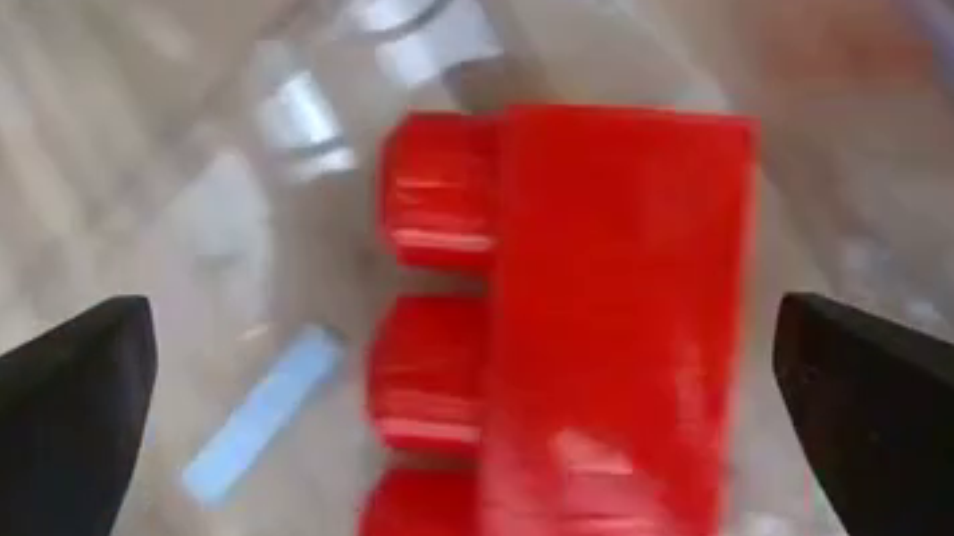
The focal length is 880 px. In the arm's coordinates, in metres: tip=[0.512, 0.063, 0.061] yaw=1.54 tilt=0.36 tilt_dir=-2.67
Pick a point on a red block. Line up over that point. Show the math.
Red block: pixel (556, 379)
Going straight down, the gripper lands at: (489, 294)
Error right in the image ≈ 0.010 m
Error up in the image ≈ -0.013 m
Image right, in the arm's axes = (cos(yaw), sin(yaw)) = (cos(1.54), sin(1.54)) = (0.031, 1.000)
Image up, in the arm's axes = (-sin(yaw), cos(yaw)) = (-1.000, 0.031)
Move = error right × image right + error up × image up = 0.010 × (0.031, 1.000) + (-0.013) × (-1.000, 0.031) = (0.013, 0.010) m
Goal = tip + move = (0.512, 0.063) + (0.013, 0.010) = (0.525, 0.073) m
Distance to move = √(0.013² + 0.010²) = 0.016 m
Already lined up (within 0.02 m)? 0.016 < 0.02, so yes
